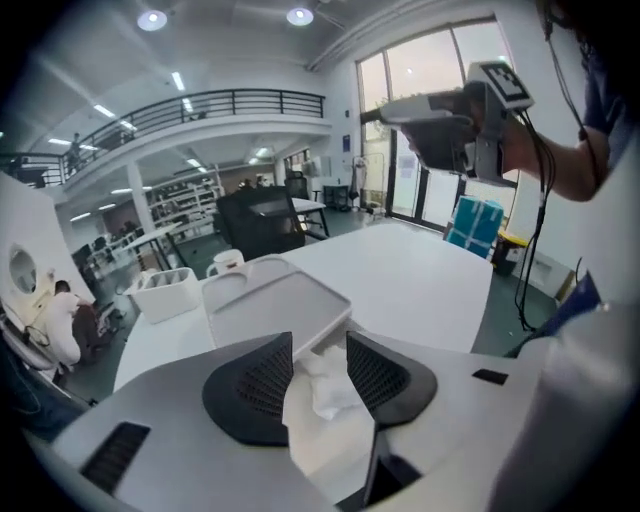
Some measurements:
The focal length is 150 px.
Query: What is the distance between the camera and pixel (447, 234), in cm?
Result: 162.8 cm.
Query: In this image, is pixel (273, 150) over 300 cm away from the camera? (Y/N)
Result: Y.
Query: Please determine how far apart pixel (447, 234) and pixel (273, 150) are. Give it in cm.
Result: I get 600.6 cm.
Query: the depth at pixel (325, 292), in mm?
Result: About 252 mm.
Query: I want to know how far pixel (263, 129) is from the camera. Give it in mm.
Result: 2994 mm from the camera.
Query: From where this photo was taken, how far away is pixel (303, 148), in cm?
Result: It's 500.8 cm away.
